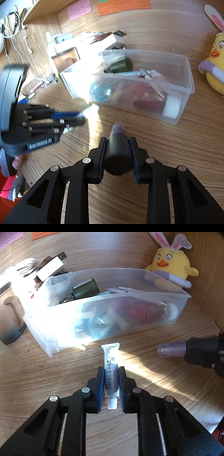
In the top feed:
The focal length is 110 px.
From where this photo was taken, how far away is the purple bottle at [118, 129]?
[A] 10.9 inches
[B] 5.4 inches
B
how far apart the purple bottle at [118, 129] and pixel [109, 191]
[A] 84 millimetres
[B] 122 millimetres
A
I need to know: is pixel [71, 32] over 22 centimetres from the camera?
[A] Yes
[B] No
A
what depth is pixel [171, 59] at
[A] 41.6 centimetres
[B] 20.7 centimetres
B
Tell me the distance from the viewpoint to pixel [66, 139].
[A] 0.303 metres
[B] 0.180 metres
B
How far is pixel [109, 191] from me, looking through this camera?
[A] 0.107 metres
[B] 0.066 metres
A
